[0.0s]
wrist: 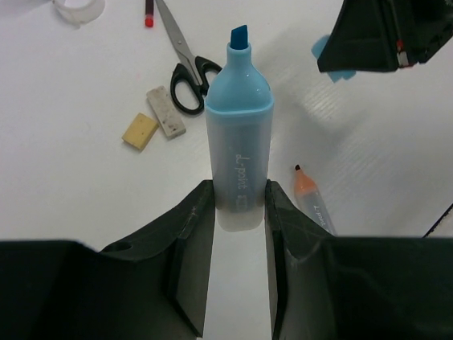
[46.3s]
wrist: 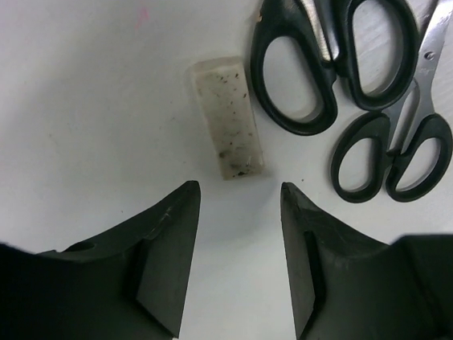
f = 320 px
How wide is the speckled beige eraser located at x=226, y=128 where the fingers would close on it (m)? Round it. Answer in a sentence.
Width-wise, the speckled beige eraser located at x=226, y=128 comes in at 0.02 meters.
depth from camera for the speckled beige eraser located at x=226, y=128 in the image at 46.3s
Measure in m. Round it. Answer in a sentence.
The distance between the lens and the speckled beige eraser located at x=226, y=128 in the image at 46.3s is 0.13 meters.
